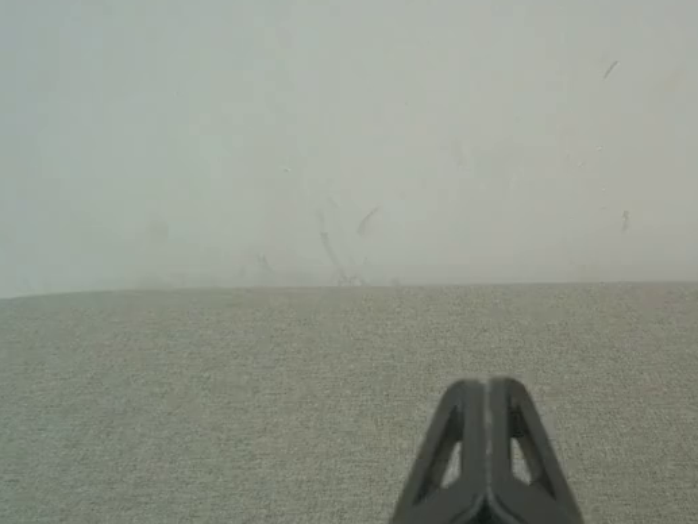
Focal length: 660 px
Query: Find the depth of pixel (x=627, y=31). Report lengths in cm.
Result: 48.9 cm.
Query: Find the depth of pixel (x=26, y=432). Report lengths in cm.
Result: 36.5 cm.
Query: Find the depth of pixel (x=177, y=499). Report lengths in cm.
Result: 30.0 cm.
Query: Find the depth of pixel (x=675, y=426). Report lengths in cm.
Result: 28.9 cm.
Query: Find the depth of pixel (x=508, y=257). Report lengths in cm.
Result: 60.0 cm.
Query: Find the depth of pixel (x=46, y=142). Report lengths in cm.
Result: 62.2 cm.
